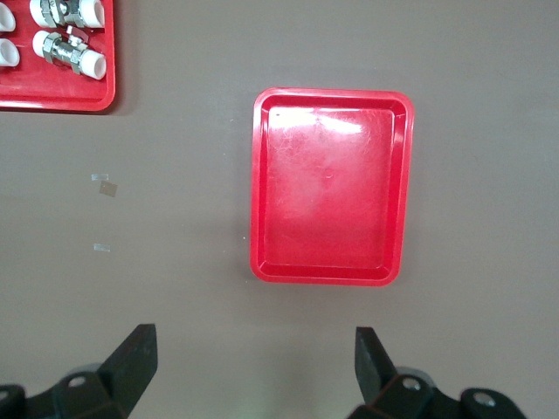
Point <129, 310> appears at a camera distance of 64.9 cm.
Judging by eye, point <343, 375> is 65.9 cm from the camera.
Measured point to point, point <341, 45> and point <385, 137> are 17.1 cm apart.
Measured from the camera, point <385, 137> is 58.4 cm away.
The image puts point <168, 196> at a depth of 61.4 cm.
